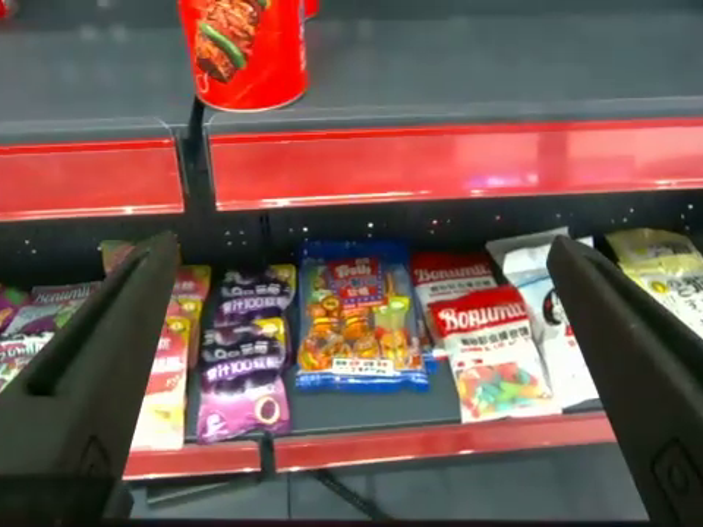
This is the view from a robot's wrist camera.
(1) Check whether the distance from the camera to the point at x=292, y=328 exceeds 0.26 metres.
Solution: Yes
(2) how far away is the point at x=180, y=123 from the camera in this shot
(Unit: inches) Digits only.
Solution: 9.8
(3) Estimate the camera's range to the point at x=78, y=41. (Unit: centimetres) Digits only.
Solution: 31.4
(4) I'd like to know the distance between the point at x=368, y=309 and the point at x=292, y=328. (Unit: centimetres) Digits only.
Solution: 10.4
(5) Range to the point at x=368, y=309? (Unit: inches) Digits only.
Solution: 24.6
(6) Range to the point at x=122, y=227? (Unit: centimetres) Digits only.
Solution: 67.2
